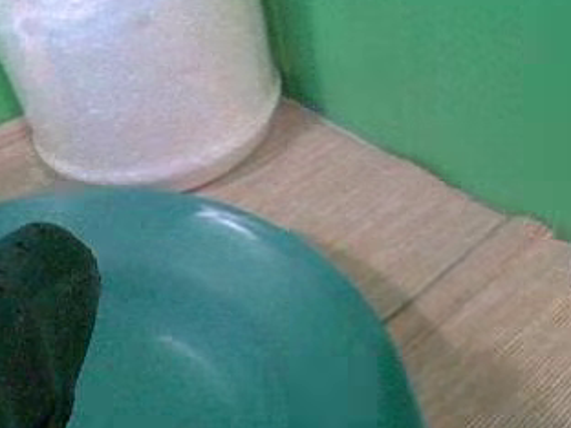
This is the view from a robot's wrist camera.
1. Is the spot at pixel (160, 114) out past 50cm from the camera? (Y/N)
N.
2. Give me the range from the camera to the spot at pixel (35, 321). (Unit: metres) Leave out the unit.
0.08
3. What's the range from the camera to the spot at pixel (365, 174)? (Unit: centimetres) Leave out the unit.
29
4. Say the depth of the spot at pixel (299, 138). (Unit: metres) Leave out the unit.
0.31
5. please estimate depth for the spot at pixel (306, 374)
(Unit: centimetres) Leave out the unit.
19
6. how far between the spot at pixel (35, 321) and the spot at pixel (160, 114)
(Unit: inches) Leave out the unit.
8
